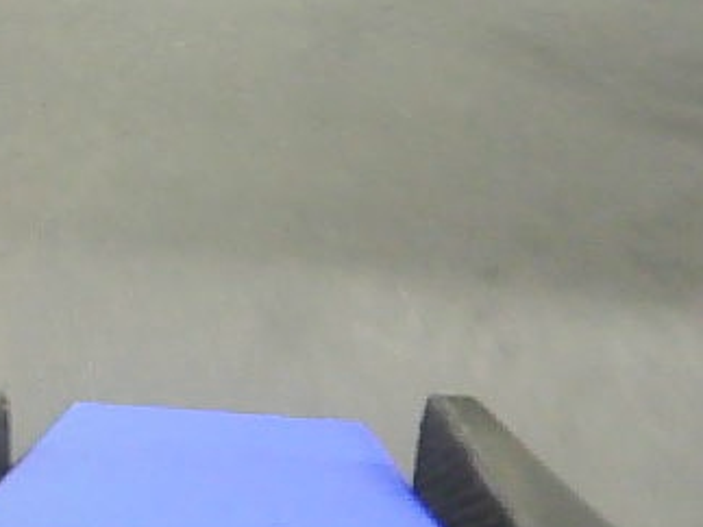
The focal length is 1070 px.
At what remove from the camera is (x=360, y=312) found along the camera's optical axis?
574mm

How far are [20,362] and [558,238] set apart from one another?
0.303 metres

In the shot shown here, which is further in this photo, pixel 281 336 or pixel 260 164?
pixel 260 164

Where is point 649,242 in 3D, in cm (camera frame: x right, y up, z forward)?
(16.5, 1.2, 63.0)

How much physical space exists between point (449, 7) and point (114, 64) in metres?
0.247

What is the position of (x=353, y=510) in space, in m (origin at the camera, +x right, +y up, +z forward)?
(0.000, -0.025, 0.111)

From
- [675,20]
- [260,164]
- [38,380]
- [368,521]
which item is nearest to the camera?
[368,521]

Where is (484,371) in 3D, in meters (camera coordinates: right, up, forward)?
(0.065, -0.053, 0.556)

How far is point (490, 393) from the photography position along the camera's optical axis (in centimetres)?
54.7

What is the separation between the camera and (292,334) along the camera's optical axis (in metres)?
0.561

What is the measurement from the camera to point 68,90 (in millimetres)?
686

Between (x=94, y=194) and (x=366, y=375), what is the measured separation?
0.650 ft

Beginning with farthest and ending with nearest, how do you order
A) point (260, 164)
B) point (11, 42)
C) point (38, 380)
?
point (11, 42) → point (260, 164) → point (38, 380)

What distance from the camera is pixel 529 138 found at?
2.253 feet

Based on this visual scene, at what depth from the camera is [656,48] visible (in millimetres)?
763

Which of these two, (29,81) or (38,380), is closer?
(38,380)

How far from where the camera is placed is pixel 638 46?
2.507 ft

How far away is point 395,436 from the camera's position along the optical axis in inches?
20.43

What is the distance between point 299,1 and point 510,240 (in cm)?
26.7

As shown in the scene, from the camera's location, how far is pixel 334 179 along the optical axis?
25.41 inches

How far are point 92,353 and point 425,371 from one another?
0.551 ft

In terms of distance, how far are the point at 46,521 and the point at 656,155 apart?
0.631 metres

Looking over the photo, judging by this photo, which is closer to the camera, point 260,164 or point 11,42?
point 260,164
